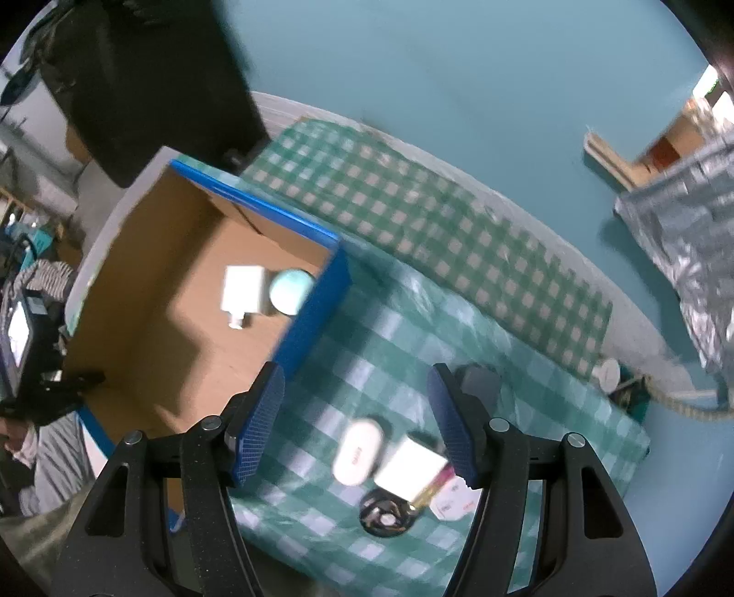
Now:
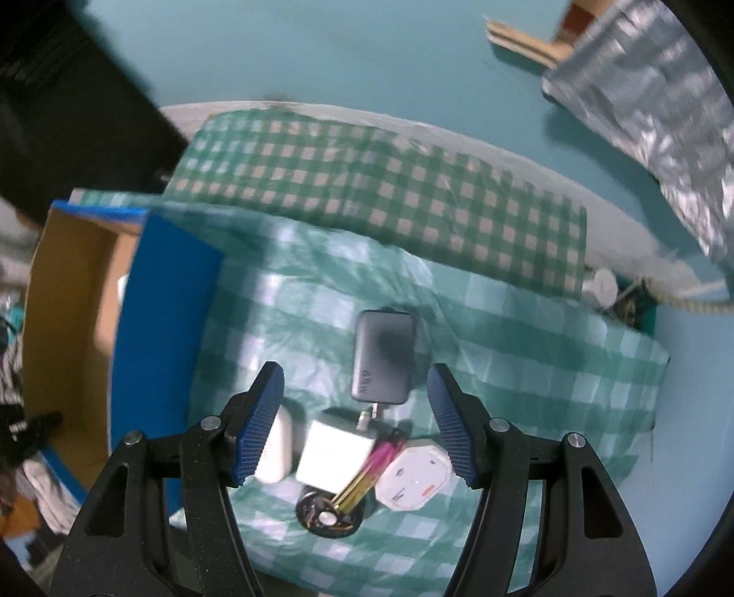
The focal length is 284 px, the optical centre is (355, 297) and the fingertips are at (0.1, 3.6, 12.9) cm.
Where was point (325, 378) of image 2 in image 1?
[418, 406]
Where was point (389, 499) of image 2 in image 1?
[439, 509]
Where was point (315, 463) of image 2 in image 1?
[391, 472]
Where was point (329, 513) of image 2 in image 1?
[390, 515]
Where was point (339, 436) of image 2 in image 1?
[415, 454]
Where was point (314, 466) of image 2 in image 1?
[390, 475]
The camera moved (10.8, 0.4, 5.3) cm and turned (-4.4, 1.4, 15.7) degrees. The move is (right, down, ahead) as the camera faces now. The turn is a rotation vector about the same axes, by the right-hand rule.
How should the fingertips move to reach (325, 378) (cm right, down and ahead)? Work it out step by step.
In image 1: (418, 406)
Lens distortion: too large to triangulate
Depth by eye ≈ 23.0 cm
Right of the camera ≈ -2.5 cm
Down from the camera ≈ 6.7 cm
From the fingertips = (right, down, depth) - fingertips = (-2.5, 6.7, 23.0) - (0.1, 3.6, 12.9) = (-2.6, 3.1, 10.1) cm
Is that point where the fingertips would close? no
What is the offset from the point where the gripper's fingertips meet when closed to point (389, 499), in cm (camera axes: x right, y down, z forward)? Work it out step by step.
In image 1: (439, 509)
Lens distortion: too large to triangulate
Depth by eye ≈ 19.1 cm
Right of the camera ≈ 2.8 cm
Down from the camera ≈ 16.8 cm
From the fingertips = (right, down, depth) - fingertips = (2.8, 16.8, 19.1) - (0.1, 3.6, 12.9) = (2.7, 13.2, 6.2) cm
Is that point where the fingertips would close? no
